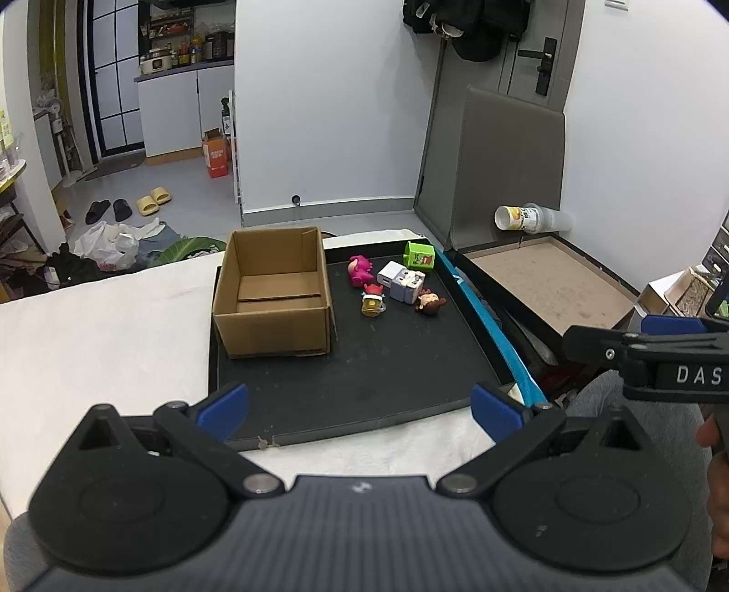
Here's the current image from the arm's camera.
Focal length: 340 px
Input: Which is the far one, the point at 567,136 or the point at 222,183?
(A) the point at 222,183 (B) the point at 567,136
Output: (A) the point at 222,183
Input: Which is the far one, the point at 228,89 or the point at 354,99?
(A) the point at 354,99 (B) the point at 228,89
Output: (B) the point at 228,89
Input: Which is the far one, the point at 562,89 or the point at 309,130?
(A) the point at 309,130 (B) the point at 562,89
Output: (A) the point at 309,130
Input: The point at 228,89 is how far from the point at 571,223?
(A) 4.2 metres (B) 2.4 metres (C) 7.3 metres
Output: (B) 2.4 metres
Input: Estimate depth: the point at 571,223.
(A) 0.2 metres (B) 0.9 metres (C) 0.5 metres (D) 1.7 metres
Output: (B) 0.9 metres
